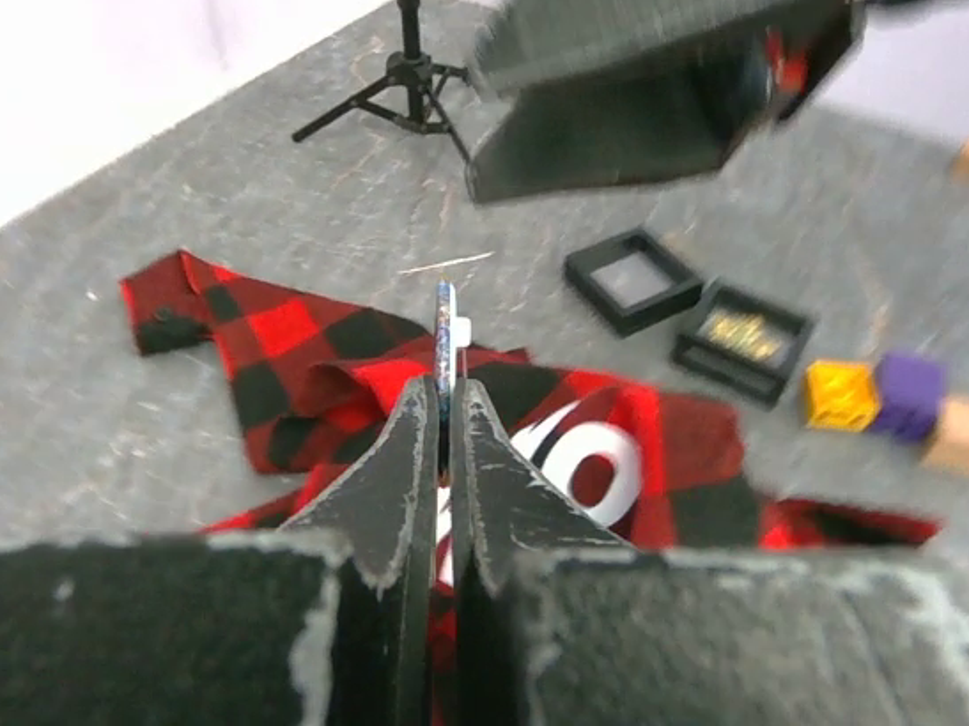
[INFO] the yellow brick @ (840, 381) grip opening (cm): 4.2
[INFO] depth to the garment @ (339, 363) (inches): 15.0
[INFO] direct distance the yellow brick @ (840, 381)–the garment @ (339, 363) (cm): 29.0
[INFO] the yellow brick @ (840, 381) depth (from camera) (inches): 17.6
